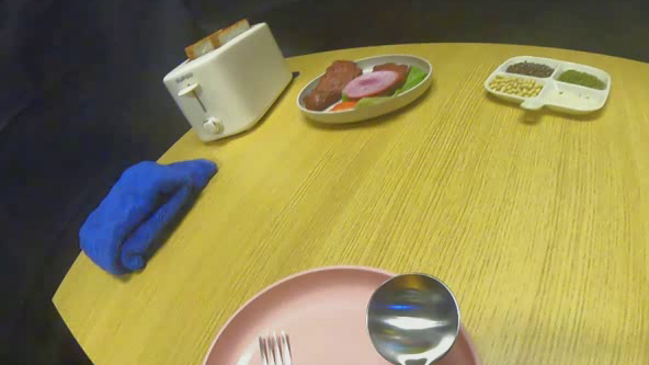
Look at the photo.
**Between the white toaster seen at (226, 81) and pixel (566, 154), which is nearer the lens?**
Looks like pixel (566, 154).

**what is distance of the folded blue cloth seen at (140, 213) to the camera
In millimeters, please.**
Looks like 417 mm.

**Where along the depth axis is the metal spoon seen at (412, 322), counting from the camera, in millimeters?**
Maybe 138 mm.

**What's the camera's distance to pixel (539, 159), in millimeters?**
312 mm.

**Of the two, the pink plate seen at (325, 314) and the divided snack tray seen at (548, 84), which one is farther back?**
It would be the divided snack tray.

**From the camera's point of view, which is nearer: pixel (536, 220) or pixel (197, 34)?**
Pixel (536, 220), it seems.

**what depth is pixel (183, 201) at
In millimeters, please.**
It's roughly 458 mm from the lens.

